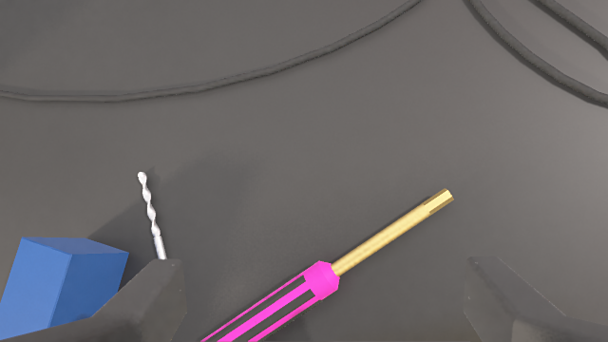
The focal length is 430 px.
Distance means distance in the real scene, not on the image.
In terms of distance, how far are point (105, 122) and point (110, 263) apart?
6.8 cm

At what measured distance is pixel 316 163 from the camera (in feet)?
0.581

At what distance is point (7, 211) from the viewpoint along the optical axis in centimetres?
21.1

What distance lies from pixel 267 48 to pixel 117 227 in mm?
105

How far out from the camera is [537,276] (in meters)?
0.151

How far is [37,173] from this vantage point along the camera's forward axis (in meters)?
0.210

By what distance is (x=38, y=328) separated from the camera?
0.157 metres

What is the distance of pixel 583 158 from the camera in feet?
0.505

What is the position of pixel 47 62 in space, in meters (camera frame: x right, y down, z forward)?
(-0.131, -0.056, 0.220)

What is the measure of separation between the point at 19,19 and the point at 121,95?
8.5 cm

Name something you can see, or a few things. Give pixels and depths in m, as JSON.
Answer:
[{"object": "screwdriver", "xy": [314, 283], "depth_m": 0.156}, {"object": "block", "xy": [58, 283], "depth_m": 0.158}]

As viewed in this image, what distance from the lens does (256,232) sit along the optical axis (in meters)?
0.179

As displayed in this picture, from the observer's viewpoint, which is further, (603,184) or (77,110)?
(77,110)

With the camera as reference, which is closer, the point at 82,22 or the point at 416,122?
the point at 416,122

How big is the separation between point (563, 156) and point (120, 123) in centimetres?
18.8

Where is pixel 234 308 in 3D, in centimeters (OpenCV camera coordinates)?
(-2.8, 5.6, 17.6)

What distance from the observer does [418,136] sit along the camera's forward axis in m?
0.169
